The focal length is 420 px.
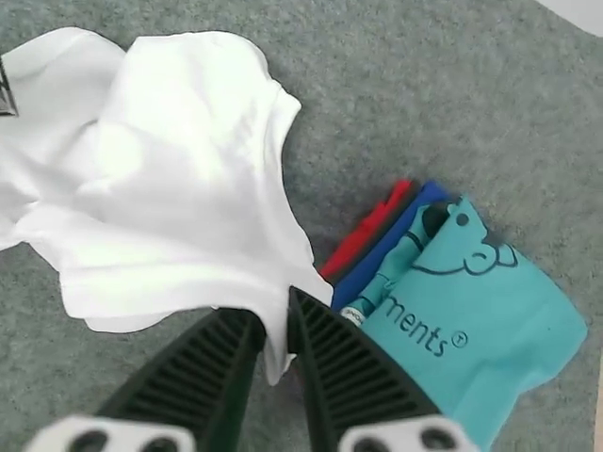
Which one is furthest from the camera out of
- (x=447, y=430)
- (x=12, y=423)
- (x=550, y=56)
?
(x=550, y=56)

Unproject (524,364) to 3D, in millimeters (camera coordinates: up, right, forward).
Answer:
(-94, 144, 289)

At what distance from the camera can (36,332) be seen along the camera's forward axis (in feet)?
0.901

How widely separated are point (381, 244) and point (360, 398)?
0.740 feet

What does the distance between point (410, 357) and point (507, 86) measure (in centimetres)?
29.8

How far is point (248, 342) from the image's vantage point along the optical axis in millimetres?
108

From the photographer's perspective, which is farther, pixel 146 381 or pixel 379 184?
pixel 379 184

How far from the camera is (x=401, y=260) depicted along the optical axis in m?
0.299

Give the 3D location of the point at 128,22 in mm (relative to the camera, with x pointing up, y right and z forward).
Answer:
(150, -134, 313)

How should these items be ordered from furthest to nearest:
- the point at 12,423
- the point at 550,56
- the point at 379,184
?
1. the point at 550,56
2. the point at 379,184
3. the point at 12,423

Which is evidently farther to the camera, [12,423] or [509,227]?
[509,227]

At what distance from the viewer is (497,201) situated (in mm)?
409

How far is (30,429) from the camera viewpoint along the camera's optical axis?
0.266m

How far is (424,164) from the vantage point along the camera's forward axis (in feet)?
1.262

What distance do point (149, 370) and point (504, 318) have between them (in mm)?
272

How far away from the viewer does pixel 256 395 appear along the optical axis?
12.44 inches

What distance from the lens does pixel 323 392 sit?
8.9 cm

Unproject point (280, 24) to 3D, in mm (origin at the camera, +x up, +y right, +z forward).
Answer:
(166, -26, 350)

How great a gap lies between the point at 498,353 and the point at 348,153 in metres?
0.191

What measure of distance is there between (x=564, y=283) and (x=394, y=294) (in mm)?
247

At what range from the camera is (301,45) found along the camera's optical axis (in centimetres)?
35.4

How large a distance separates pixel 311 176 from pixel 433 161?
0.121m

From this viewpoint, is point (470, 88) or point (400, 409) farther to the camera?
point (470, 88)
